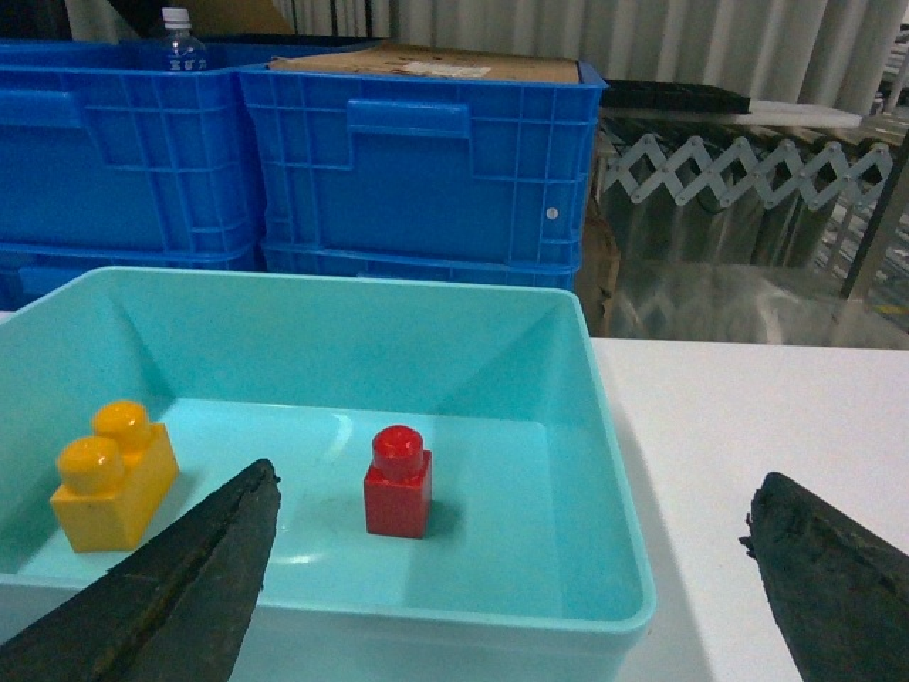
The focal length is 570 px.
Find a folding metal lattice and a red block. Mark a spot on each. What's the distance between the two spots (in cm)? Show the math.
Folding metal lattice: pixel (739, 169), depth ≈ 125.7 cm
Red block: pixel (396, 485), depth ≈ 28.7 cm
Difference across the image ≈ 80.3 cm
Depth difference = 125.7 - 28.7 = 97.0 cm
Total distance = √(difference across the image² + depth difference²) = √(80.3² + 97.0²) = 125.9 cm
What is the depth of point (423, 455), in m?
0.306
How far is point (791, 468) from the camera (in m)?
0.377
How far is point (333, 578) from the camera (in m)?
0.281
